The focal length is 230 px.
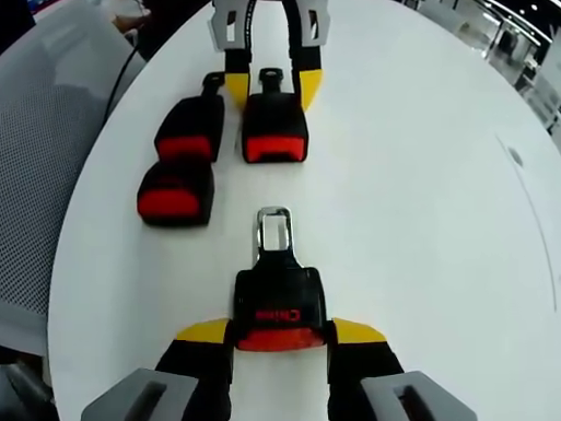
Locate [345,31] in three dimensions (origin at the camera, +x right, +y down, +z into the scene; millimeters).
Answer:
(145, -389, 380)

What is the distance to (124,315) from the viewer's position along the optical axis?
4.97 inches

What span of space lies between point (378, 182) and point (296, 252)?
96mm

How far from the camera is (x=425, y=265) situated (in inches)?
6.06

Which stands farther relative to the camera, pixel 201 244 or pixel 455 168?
pixel 455 168

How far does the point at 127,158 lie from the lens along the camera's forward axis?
7.53 inches

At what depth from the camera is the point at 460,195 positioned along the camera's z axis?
18.8cm

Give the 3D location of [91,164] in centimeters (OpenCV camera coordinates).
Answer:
(-20.5, -5.0, 18.7)

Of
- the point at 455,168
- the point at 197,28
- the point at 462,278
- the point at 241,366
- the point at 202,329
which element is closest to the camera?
the point at 202,329

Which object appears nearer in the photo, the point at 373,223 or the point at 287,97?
the point at 373,223

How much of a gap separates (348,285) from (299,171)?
0.098 meters

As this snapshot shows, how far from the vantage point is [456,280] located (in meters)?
0.147

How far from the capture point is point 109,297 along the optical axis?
0.427ft

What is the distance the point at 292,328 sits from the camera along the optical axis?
108 millimetres

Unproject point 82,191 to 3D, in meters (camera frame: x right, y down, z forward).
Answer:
(-0.200, -0.018, 0.171)

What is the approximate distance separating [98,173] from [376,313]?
276 mm

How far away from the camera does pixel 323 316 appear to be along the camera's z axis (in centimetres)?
11.4

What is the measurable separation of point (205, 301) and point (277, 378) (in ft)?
0.227

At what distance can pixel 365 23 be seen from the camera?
0.438m

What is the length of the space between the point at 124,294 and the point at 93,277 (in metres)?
0.037

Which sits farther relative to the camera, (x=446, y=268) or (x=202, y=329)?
(x=446, y=268)

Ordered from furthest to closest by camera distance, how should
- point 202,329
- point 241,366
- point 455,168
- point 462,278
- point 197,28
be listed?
1. point 197,28
2. point 455,168
3. point 462,278
4. point 241,366
5. point 202,329

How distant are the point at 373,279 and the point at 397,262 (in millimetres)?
25
